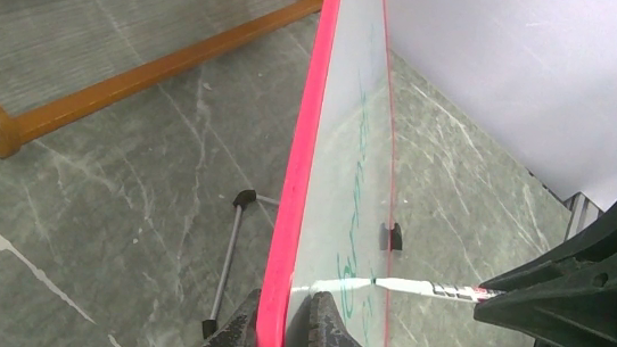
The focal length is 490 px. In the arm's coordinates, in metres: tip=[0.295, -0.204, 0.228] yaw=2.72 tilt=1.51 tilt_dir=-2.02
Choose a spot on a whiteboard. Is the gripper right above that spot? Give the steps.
Whiteboard: at (311, 225)
Going straight down, the gripper lands at: (291, 300)
Offset right in the image ≈ -0.007 m (measured parallel to the ground, though from here the point appears right of the landing spot)
Offset up in the image ≈ 0.008 m
Image right, in the arm's axes = (cos(yaw), sin(yaw)) = (cos(2.72), sin(2.72)) = (-0.912, 0.409)
Image up, in the arm's axes = (-sin(yaw), cos(yaw)) = (-0.409, -0.912)
Move = offset right × image right + offset up × image up = -0.007 × (-0.912, 0.409) + 0.008 × (-0.409, -0.912) = (0.003, -0.010) m
New position = tip + move = (0.295, -0.204) + (0.003, -0.010) = (0.298, -0.214) m
Distance to move = √(0.003² + (-0.010)²) = 0.010 m
Lined up (within 0.02 m)? 0.010 < 0.02, so yes
